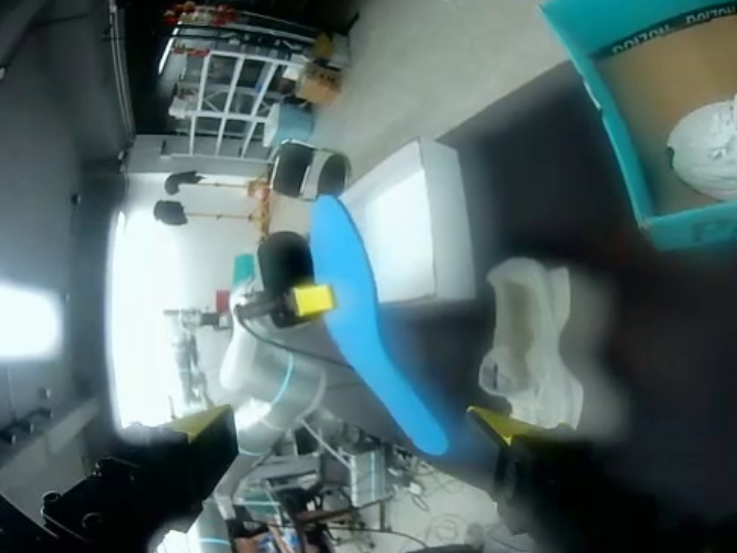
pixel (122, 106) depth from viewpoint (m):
3.00
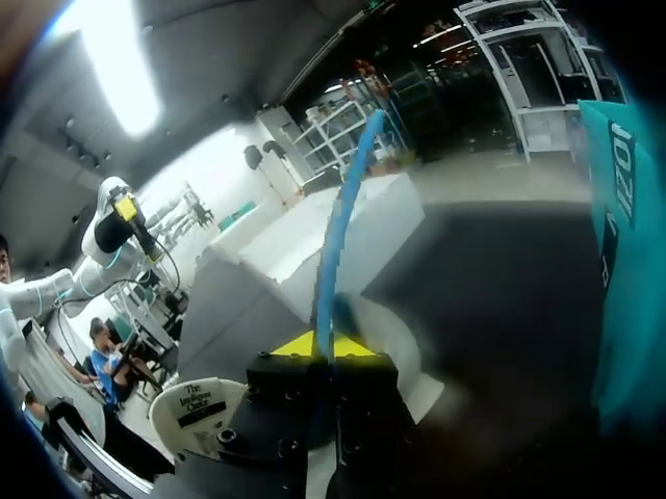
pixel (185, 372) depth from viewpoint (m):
0.40
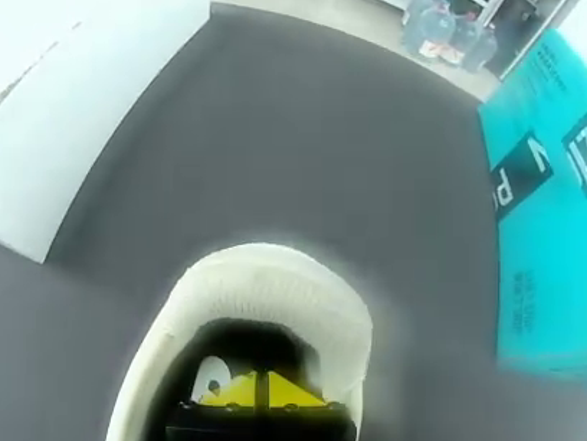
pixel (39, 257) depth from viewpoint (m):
0.14
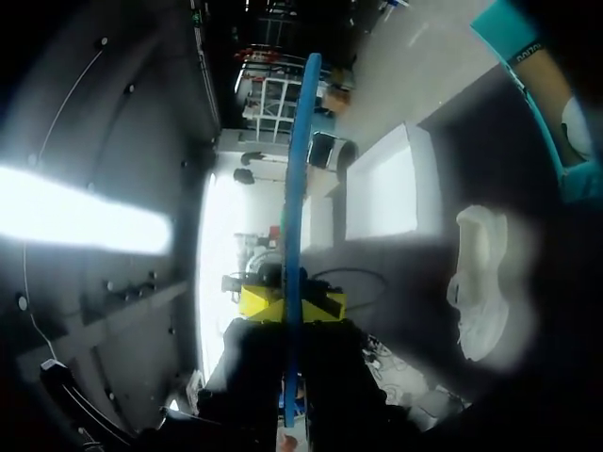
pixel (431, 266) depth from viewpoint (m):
0.41
